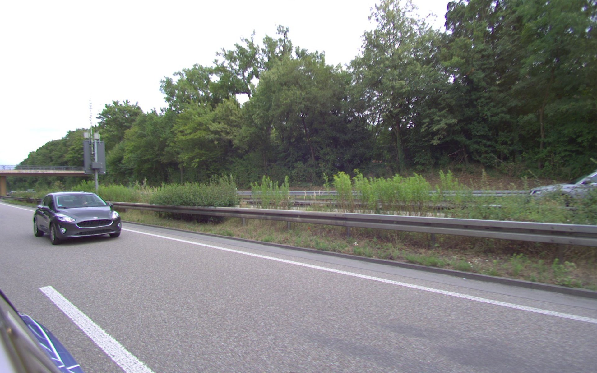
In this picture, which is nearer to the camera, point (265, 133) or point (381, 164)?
point (381, 164)

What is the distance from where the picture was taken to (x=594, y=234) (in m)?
4.53

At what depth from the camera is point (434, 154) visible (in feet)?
81.0

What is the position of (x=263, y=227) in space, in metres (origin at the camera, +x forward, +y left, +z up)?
(9.59, 0.94, -1.26)

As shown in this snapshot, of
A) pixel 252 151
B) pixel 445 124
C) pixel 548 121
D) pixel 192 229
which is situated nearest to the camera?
pixel 192 229

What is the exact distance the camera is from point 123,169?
197ft

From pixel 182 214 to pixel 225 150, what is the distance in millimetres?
31919

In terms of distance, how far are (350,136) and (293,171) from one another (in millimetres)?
7921

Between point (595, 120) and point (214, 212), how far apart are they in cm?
2288

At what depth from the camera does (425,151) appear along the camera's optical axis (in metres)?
24.4

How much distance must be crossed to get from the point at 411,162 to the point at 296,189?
36.8 feet

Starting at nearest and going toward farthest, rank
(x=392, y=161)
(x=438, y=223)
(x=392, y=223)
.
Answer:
(x=438, y=223), (x=392, y=223), (x=392, y=161)

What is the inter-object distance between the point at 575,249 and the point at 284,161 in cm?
3030

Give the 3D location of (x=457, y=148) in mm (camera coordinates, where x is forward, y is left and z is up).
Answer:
(25666, -13555, 2953)

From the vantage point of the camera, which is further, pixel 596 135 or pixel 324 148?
pixel 324 148

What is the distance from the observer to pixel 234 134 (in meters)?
38.5

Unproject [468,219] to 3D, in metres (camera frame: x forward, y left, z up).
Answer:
(5.48, -3.08, -0.59)

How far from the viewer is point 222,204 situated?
1065 cm

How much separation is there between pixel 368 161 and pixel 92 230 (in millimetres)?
22841

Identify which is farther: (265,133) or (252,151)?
(252,151)

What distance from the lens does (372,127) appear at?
2843 centimetres

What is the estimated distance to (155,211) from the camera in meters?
13.7

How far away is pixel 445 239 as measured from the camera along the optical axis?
250 inches
